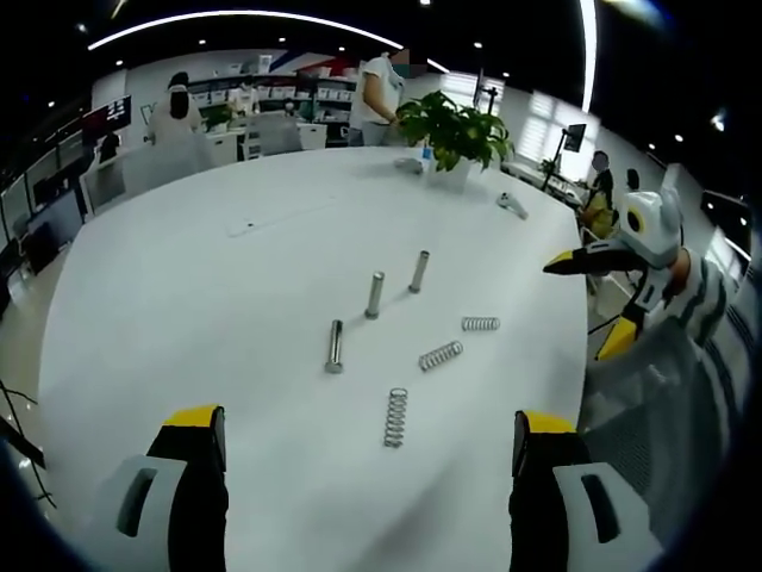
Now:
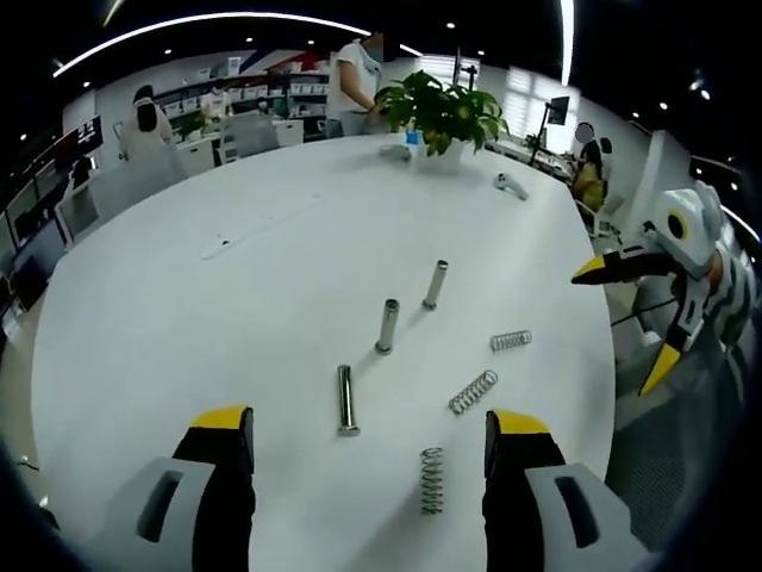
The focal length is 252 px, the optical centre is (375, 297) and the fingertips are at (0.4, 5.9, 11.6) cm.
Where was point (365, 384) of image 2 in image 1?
[353, 338]
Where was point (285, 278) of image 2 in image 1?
[298, 257]
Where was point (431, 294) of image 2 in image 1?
[416, 280]
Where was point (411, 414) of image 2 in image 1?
[386, 363]
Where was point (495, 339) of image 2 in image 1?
[467, 320]
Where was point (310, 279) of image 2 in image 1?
[319, 260]
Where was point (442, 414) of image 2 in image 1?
[412, 368]
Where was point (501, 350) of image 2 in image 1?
[471, 330]
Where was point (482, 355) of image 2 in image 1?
[453, 331]
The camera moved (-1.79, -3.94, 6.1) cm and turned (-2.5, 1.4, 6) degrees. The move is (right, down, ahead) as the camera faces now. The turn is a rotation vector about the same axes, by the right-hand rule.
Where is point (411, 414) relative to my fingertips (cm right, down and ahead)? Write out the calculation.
Match in image 1: (386, 363)
Lens distortion: too large to triangulate
Depth ≈ 18.6 cm
Right of the camera ≈ 2.9 cm
Down from the camera ≈ 9.4 cm
From the fingertips = (right, down, depth) − fingertips = (2.9, 9.4, 18.6) − (0.4, 5.9, 11.6) = (2.5, 3.5, 7.0) cm
Would closing now pinch that exact spot? no
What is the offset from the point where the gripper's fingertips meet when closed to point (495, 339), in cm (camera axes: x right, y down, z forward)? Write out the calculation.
Match in image 1: (467, 320)
Lens distortion: too large to triangulate
Depth ≈ 23.8 cm
Right of the camera ≈ 12.5 cm
Down from the camera ≈ 4.3 cm
From the fingertips = (right, down, depth) − fingertips = (12.5, 4.3, 23.8) − (0.4, 5.9, 11.6) = (12.1, -1.6, 12.2) cm
Would closing now pinch that exact spot? no
